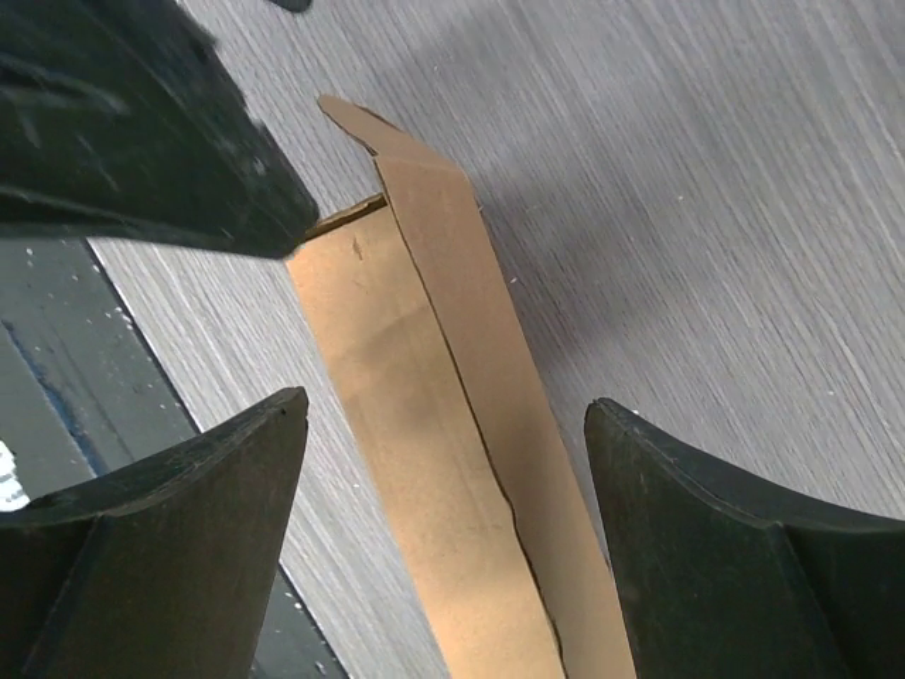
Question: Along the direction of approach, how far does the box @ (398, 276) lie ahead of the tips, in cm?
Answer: Approximately 3.2 cm.

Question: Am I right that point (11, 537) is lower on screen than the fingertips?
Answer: Yes.

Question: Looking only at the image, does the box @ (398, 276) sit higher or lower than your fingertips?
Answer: The box @ (398, 276) is higher in the image.

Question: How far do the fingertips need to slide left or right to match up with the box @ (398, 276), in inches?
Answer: It's 0.5 in left.

